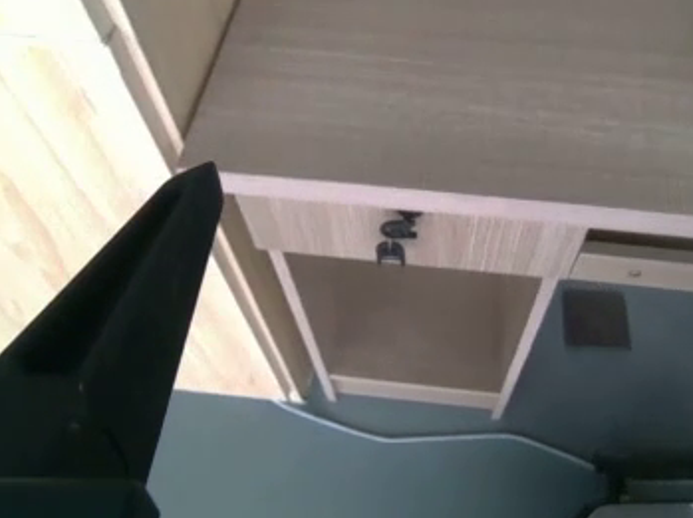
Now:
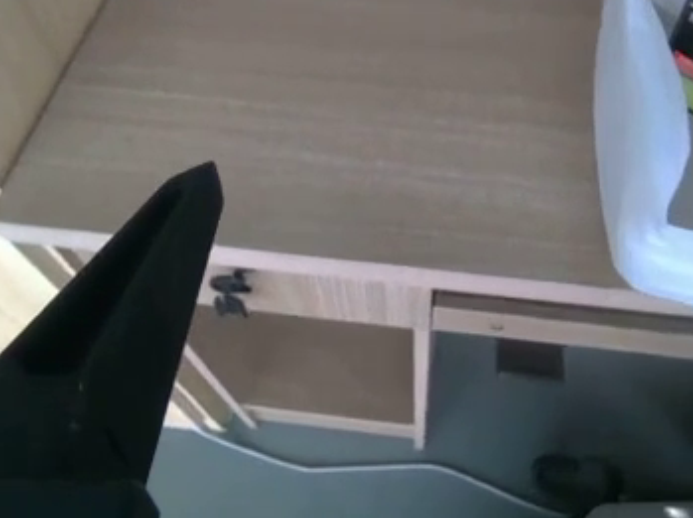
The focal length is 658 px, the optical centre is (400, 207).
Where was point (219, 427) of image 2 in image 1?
[300, 400]
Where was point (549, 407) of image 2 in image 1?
[620, 378]
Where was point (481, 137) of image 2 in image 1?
[630, 90]
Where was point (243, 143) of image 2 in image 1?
[409, 97]
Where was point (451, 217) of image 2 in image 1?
[615, 161]
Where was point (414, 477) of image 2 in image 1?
[488, 446]
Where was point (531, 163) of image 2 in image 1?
[680, 113]
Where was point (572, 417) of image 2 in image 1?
[644, 387]
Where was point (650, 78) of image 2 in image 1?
out of view
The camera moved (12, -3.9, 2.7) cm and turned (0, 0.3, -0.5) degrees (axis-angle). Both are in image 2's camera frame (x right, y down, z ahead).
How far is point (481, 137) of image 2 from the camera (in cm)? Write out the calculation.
Same point in image 1: (630, 90)
Lens distortion: small
With the camera's turn undone = (630, 90) rotated by (0, -0.3, 0.5) degrees = (627, 92)
Disparity in x = 627 - 481 = 146 px
Pixels from centre = 627 - 400 = 227 px
Depth = (focal length × move right - pixels from centre × move ahead) / disparity = (658 × 12 - 227 × 2.7) / 146 = (7896 - 612.9) / 146 = 7283.1 / 146 = 49.9 cm
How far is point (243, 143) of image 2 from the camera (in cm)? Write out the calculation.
Same point in image 1: (409, 97)
Lens distortion: small
With the camera's turn undone = (409, 97) rotated by (0, -0.3, 0.5) degrees = (407, 97)
Disparity in x = 407 - 243 = 164 px
Pixels from centre = 407 - 400 = 7 px
Depth = (focal length × move right - pixels from centre × move ahead) / disparity = (658 × 12 - 7 × 2.7) / 164 = (7896 - 18.9) / 164 = 7877.1 / 164 = 48.0 cm
